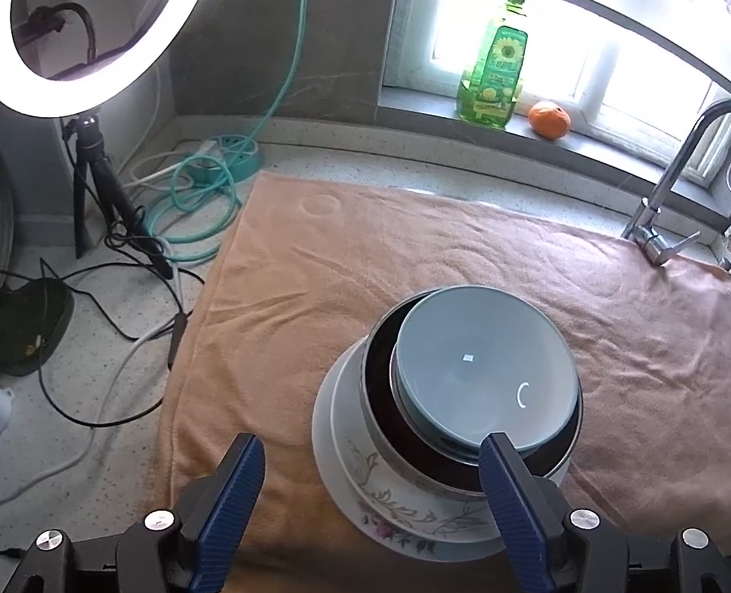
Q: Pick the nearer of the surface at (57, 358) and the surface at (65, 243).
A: the surface at (57, 358)
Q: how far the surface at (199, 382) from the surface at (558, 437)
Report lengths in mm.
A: 274 millimetres
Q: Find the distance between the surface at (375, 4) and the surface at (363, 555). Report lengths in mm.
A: 655 millimetres
